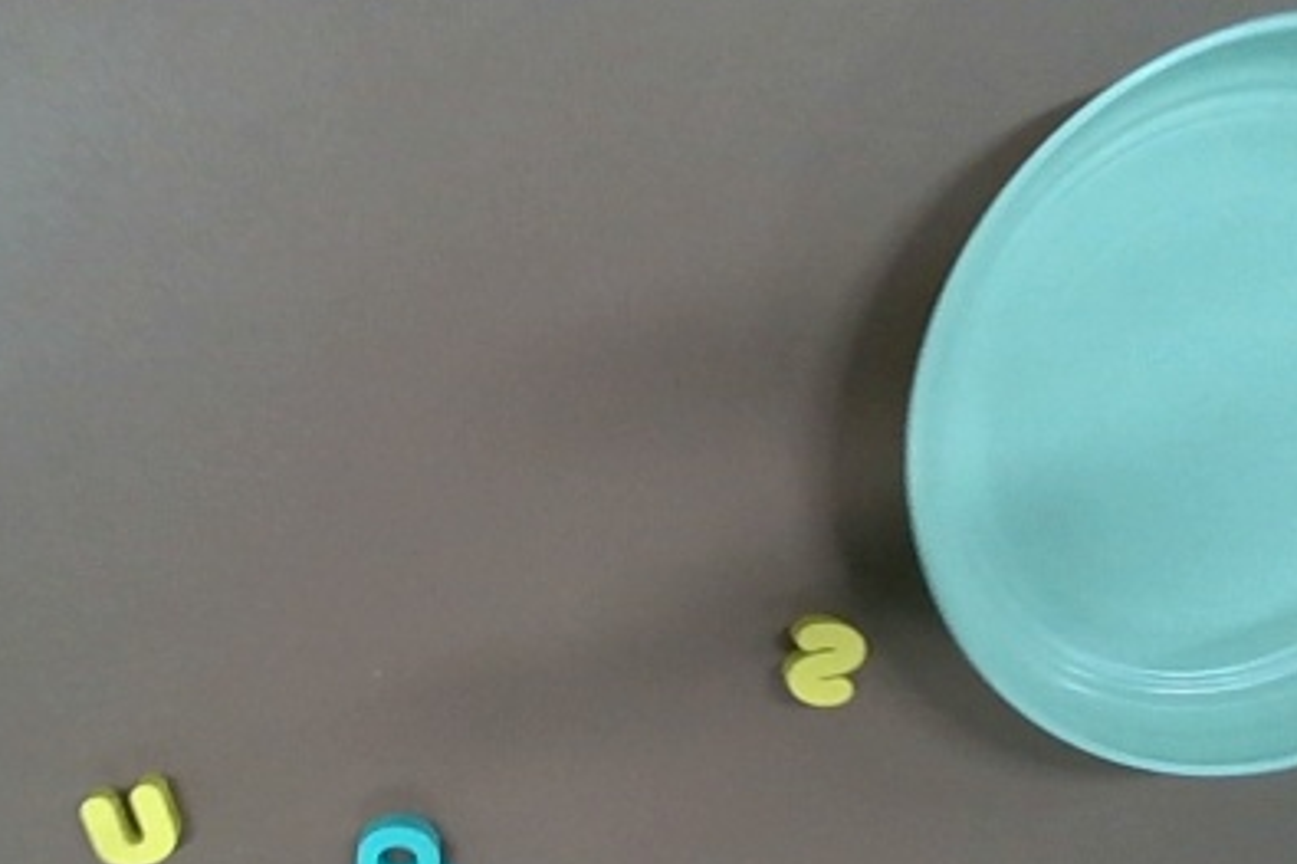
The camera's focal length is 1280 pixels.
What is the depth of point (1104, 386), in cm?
34.1
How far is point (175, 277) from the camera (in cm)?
32.0
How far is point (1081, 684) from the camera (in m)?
0.36
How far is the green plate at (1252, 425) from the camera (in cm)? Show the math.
True size ≈ 19.7 cm
Edge pixels: (1252, 24), (1252, 770)
Apparent size = 770 - 24 = 746 px
Depth = focal length · true size / apparent size = 1280 · 19.7 / 746 = 33.8 cm
